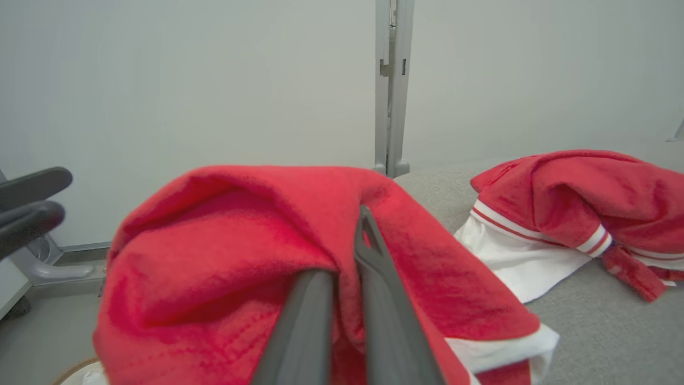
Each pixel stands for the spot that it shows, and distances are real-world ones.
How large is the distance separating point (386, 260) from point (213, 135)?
2.292ft

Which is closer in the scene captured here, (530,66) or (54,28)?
(54,28)

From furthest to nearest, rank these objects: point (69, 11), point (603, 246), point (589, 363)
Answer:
1. point (69, 11)
2. point (603, 246)
3. point (589, 363)

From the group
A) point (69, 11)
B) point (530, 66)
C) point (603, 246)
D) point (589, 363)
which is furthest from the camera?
point (530, 66)

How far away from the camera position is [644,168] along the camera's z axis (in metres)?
0.223

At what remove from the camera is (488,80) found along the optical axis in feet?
2.309

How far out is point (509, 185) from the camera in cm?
27.7

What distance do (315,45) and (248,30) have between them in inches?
5.68

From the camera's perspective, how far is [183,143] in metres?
0.675

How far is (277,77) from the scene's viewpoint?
2.077 feet

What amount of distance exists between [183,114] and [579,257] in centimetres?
75.3

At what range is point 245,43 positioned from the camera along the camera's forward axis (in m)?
0.589

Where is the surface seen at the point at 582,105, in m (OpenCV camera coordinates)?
(0.680, -0.245, 0.772)

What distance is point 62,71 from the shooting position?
55.5 centimetres

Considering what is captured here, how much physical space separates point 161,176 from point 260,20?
457mm

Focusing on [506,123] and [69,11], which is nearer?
[69,11]

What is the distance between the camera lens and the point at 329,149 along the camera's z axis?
2.427ft

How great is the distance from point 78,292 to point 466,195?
1001mm

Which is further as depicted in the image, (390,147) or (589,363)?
(390,147)

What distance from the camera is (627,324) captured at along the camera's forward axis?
220mm

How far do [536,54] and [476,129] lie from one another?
0.733 feet

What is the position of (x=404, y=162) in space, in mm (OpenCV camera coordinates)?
(175, -84, 785)

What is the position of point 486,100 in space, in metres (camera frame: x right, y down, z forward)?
(0.379, -0.243, 0.728)
